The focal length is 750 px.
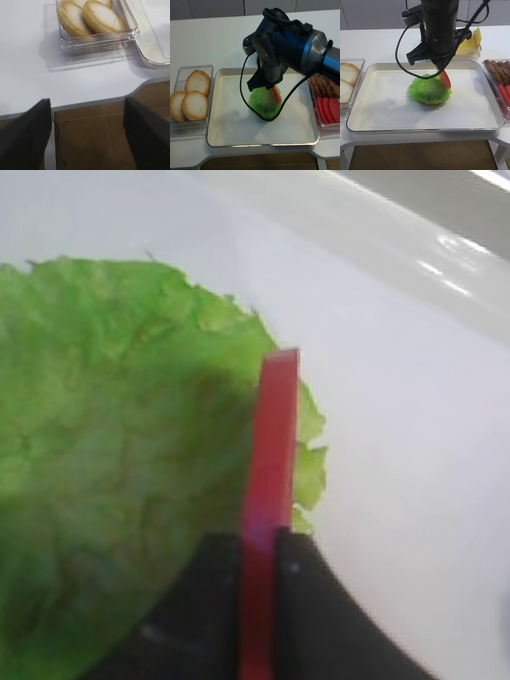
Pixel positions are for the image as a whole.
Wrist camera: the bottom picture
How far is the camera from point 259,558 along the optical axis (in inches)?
4.62

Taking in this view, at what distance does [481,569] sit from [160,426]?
115 mm

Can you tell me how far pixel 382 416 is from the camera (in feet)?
0.75

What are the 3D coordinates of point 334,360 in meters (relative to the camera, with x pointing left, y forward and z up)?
(-0.024, 0.225, 0.019)

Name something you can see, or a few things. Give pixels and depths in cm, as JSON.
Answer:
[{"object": "red tomato slice", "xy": [271, 461], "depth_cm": 12.5}]

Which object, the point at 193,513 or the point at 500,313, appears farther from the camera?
the point at 500,313

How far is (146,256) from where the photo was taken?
210 millimetres

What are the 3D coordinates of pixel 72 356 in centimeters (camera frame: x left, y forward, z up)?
(4.5, 18.7, 1.7)

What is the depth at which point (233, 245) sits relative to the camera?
21.7 cm

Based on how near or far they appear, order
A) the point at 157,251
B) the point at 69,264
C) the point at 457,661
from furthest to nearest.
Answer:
1. the point at 457,661
2. the point at 157,251
3. the point at 69,264

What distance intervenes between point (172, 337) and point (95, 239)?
3.9cm

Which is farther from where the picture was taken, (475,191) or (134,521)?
(475,191)

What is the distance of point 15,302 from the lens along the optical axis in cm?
18.2

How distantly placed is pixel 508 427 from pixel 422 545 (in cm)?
4.7

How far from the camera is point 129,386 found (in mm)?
191

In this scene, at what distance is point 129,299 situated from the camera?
0.19 meters

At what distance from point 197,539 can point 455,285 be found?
0.373 ft

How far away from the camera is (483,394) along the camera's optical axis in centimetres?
23.7
